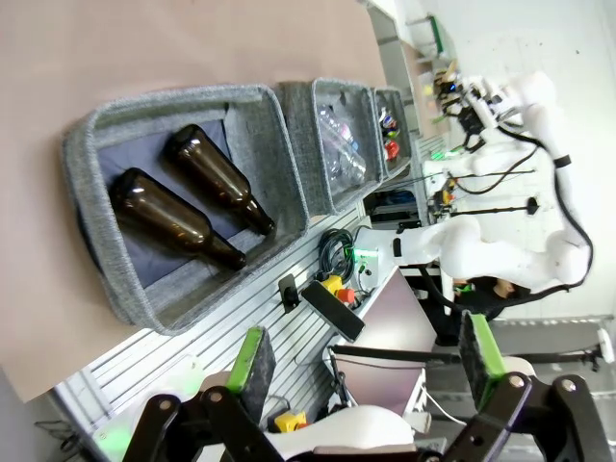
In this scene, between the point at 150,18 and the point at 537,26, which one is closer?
the point at 150,18

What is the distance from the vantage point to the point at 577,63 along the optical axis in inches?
93.02

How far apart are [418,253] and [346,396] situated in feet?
1.512

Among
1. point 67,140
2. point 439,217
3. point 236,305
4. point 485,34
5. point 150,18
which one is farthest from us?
point 485,34

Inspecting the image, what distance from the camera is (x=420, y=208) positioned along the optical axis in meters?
2.100

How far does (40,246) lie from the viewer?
0.872 ft

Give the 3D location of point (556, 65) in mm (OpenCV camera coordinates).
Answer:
(2438, -1669, 2507)

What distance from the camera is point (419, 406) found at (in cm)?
129.4

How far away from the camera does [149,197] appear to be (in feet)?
1.077

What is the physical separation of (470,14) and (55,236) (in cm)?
384.5

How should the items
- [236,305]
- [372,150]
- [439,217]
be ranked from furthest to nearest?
[439,217]
[372,150]
[236,305]

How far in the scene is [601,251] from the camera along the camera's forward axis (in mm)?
2768

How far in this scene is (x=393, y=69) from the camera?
6.439 ft

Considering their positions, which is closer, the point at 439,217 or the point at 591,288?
the point at 439,217

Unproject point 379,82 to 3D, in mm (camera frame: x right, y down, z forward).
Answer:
(239, -514, 1076)

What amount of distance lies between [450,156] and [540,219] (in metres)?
1.530

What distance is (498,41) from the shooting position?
274.2 cm

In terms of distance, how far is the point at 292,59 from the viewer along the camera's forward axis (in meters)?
0.644

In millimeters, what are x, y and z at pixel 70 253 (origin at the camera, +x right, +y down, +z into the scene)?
(-237, 17, 293)

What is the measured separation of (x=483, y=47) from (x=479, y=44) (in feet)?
0.160

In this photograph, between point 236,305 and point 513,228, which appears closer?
point 236,305

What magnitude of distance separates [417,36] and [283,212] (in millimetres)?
2598

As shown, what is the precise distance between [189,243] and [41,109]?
0.224 m
